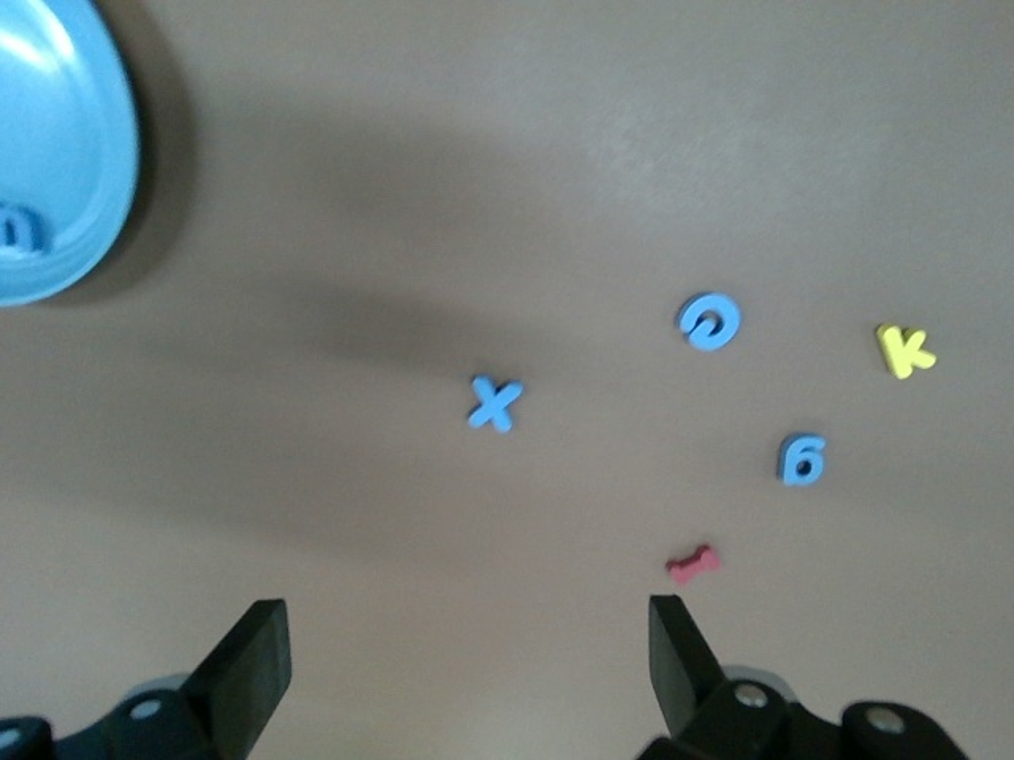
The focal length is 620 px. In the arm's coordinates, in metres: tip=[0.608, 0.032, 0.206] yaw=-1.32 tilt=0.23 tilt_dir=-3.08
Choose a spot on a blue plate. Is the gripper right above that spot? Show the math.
Blue plate: pixel (68, 117)
Going straight down, the gripper lands at: (503, 363)
Offset right in the image ≈ -0.223 m
Offset up in the image ≈ 0.138 m
Image right, in the arm's axes = (cos(yaw), sin(yaw)) = (cos(-1.32), sin(-1.32)) = (0.248, -0.969)
Image up, in the arm's axes = (-sin(yaw), cos(yaw)) = (0.969, 0.248)
Move = offset right × image right + offset up × image up = -0.223 × (0.248, -0.969) + 0.138 × (0.969, 0.248) = (0.078, 0.250) m
New position = tip + move = (0.608, 0.032) + (0.078, 0.250) = (0.686, 0.282) m
Length of the move = √(0.078² + 0.250²) = 0.262 m
Lined up (within 0.02 m)? 0.262 ≥ 0.02, so no
